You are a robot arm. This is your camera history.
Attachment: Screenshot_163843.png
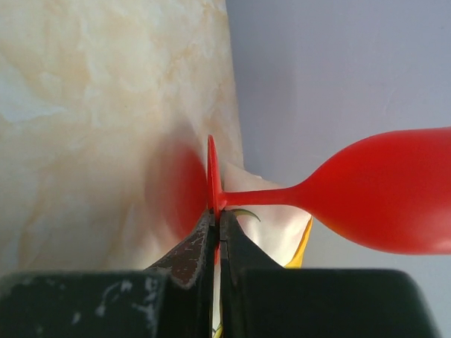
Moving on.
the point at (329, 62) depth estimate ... 29 cm.
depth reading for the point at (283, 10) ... 28 cm.
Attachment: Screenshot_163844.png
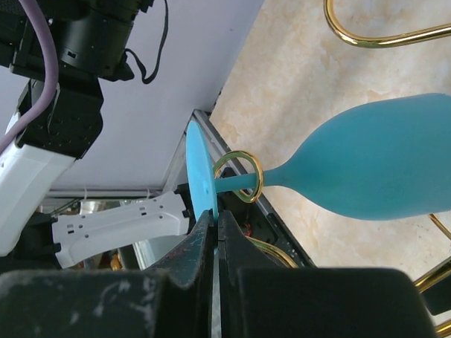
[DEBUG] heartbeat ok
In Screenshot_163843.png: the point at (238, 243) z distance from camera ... 10 cm.
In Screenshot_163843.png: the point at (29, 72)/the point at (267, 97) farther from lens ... The point at (267, 97).
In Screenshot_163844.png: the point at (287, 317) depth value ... 3 cm.
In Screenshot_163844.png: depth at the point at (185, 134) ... 79 cm.
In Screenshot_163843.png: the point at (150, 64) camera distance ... 14 cm.
